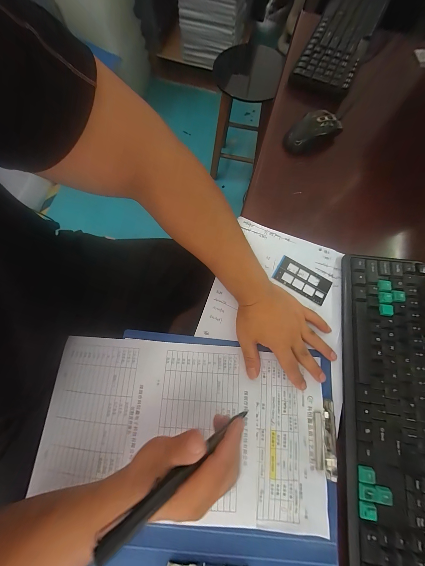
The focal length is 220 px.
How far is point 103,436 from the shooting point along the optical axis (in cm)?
30.0

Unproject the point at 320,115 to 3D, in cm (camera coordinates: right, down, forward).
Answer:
(19.3, -30.0, 39.4)

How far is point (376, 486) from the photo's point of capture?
29.0cm

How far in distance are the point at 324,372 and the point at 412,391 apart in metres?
0.12

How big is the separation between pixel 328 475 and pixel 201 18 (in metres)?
1.58

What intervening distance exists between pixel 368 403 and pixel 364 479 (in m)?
0.09

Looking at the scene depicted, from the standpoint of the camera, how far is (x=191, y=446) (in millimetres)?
196

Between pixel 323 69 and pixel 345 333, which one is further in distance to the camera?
pixel 323 69

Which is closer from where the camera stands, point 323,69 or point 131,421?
point 131,421

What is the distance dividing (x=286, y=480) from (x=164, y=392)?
19.5 centimetres

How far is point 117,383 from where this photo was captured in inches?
12.52

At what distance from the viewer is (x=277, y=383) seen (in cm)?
32.6

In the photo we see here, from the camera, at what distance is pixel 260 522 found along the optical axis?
283 millimetres

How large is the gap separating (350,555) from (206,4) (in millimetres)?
1618

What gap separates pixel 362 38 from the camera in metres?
0.46

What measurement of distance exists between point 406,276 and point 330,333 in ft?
0.49

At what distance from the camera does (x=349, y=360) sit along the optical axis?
0.33 metres

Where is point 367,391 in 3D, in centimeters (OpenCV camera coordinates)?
(21.5, 15.1, 31.5)

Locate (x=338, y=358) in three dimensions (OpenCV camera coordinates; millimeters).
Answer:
(187, 113, 336)

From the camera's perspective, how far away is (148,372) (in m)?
0.32

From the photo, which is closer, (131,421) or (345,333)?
(131,421)
